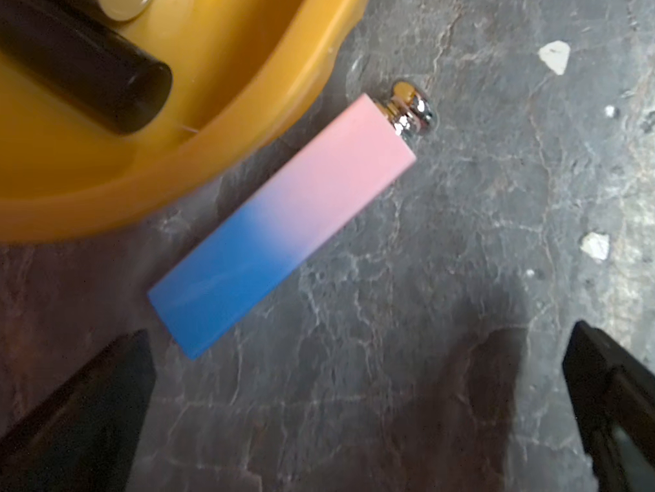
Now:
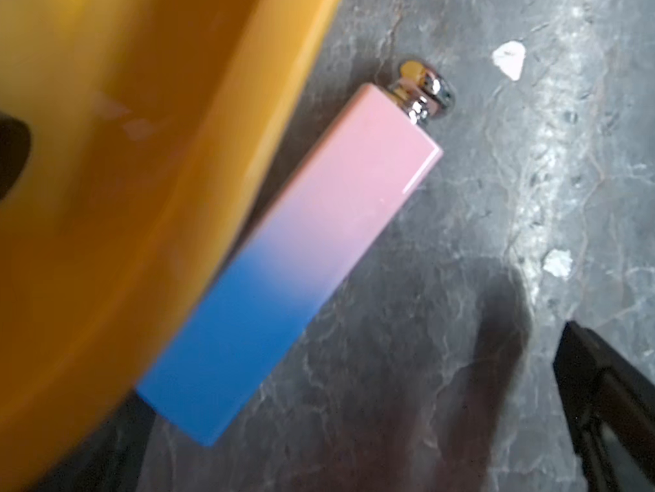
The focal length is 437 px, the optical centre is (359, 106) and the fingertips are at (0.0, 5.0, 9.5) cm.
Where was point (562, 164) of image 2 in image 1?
[602, 153]
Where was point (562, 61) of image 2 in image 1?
[605, 62]
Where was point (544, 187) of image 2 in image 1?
[584, 173]
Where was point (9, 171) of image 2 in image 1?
[157, 100]
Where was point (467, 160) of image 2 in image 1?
[512, 140]
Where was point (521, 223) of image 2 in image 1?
[560, 203]
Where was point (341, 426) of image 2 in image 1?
[381, 362]
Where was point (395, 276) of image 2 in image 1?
[440, 234]
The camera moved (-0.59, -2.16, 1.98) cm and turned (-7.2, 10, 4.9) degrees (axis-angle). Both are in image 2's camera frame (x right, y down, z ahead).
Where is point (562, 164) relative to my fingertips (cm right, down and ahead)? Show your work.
Match in image 1: (602, 153)
Lens distortion: small
With the camera's turn undone = (602, 153) rotated by (7.2, -10, -4.9) degrees = (510, 80)
Shift in y = 80 − 164 = -84 px
Pixels from centre = 80 − 106 = -26 px
Depth = (focal length × move down − pixels from centre × move ahead) ÷ shift = (437 × (-2.16) − (-26) × 1.98) ÷ (-84) = (-943.92 − (-51.48)) ÷ (-84) = -892.44 ÷ (-84) = 10.6 cm
Right of the camera = (x − centre x) × depth ÷ focal length = (562 − 359) × 10.6 ÷ 437 = 4.9 cm
Down from the camera = (y − centre y) × depth ÷ focal length = (164 − 106) × 10.6 ÷ 437 = 1.4 cm
From the fingertips = (right, down, depth) − fingertips = (4.9, 1.4, 10.6) − (0.0, 5.0, 9.5) = (4.9, -3.6, 1.1) cm
Between the fingers? no
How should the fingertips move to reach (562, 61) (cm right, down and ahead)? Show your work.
Match in image 1: (605, 62)
Lens distortion: small
With the camera's turn undone = (605, 62) rotated by (7.2, -10, -4.9) degrees = (510, -6)
Shift in y = -6 − 61 = -67 px
Pixels from centre = -6 − 106 = -112 px
Depth = (focal length × move down − pixels from centre × move ahead) ÷ shift = (437 × (-2.16) − (-112) × 1.98) ÷ (-67) = (-943.92 − (-221.76)) ÷ (-67) = -722.16 ÷ (-67) = 10.8 cm
Right of the camera = (x − centre x) × depth ÷ focal length = (562 − 359) × 10.8 ÷ 437 = 5.0 cm
Down from the camera = (y − centre y) × depth ÷ focal length = (61 − 106) × 10.8 ÷ 437 = -1.1 cm
From the fingertips = (right, down, depth) − fingertips = (5.0, -1.1, 10.8) − (0.0, 5.0, 9.5) = (5.0, -6.1, 1.3) cm
Between the fingers? no
